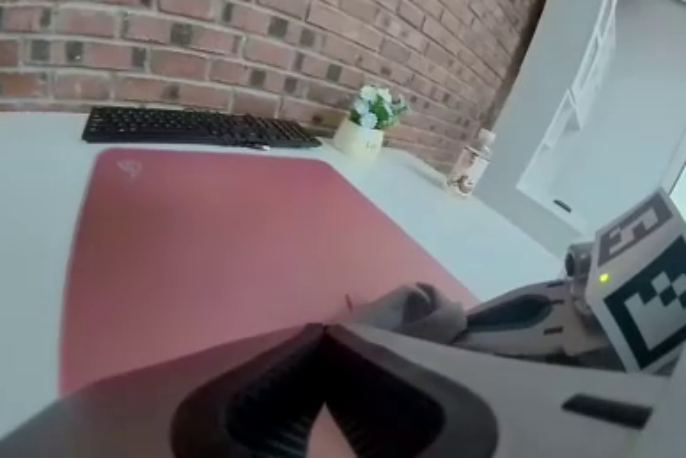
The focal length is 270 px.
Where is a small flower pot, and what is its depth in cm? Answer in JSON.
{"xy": [355, 141], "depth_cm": 62.6}
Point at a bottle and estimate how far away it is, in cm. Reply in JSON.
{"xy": [474, 160], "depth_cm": 59.4}
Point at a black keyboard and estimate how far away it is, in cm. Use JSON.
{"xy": [107, 125], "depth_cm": 34.0}
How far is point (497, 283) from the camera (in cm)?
35.1
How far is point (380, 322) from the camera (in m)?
0.191
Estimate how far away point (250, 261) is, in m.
0.245
